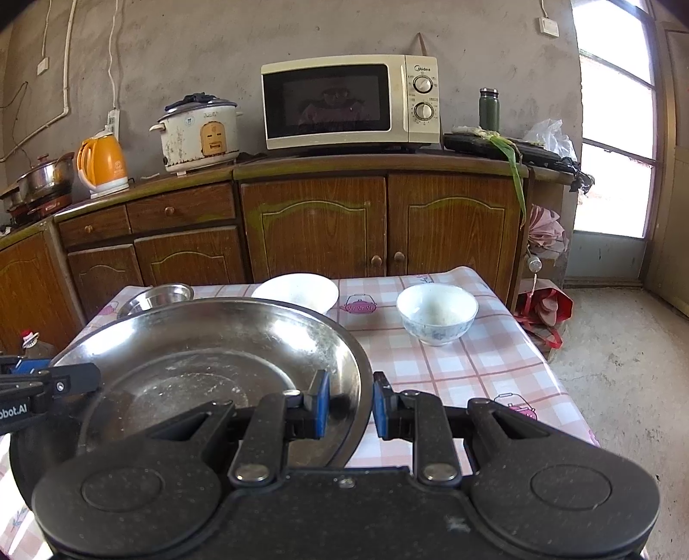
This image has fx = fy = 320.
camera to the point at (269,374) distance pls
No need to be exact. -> 0.19 m.
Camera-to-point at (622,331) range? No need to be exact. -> 1.12 m.
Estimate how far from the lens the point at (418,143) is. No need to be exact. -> 0.76 m.
